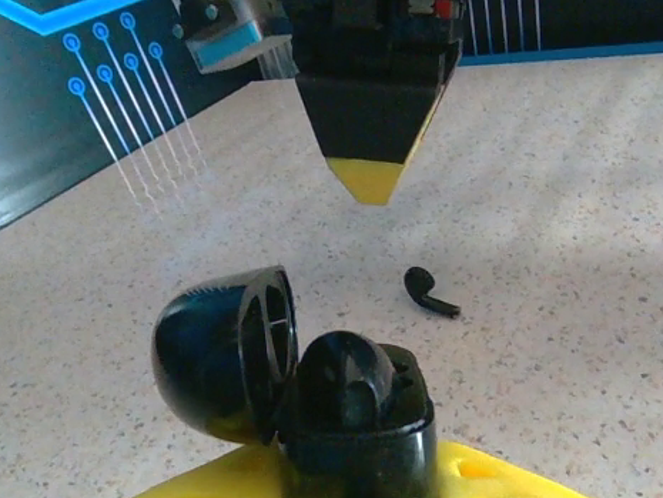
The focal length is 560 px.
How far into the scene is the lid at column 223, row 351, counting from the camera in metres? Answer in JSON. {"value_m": 0.071}
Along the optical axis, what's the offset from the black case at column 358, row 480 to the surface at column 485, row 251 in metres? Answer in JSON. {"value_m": 0.242}
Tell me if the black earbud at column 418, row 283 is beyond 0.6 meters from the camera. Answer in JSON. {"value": false}
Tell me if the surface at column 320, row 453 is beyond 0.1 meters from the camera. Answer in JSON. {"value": false}
